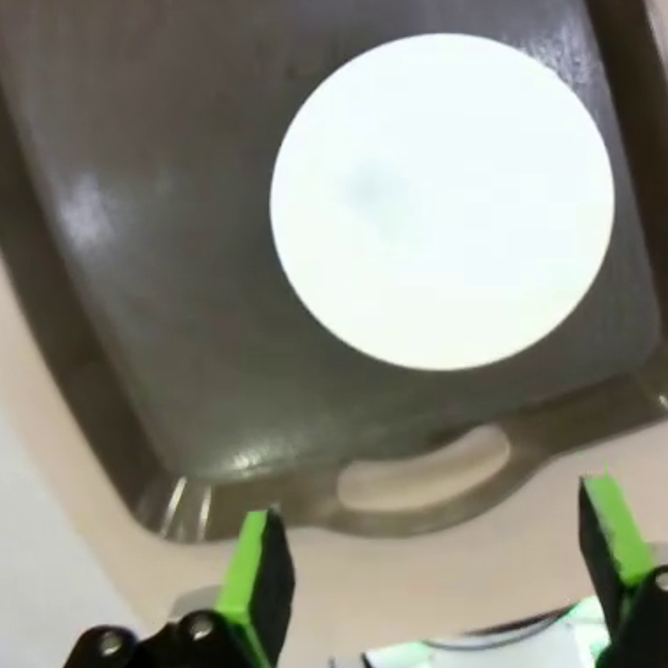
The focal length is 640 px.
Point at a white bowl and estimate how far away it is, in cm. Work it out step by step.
Location: (443, 197)
Edges: (321, 323), (561, 83)
Size in the image = sqrt((561 - 321)^2 + (323 - 83)^2) = 339 px
True size ≈ 11.0 cm
Depth = focal length * true size / size in the image = 640 * 11.0 / 339 = 20.8 cm
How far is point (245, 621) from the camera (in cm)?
9.9
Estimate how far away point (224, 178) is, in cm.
25.3
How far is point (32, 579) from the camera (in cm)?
32.5
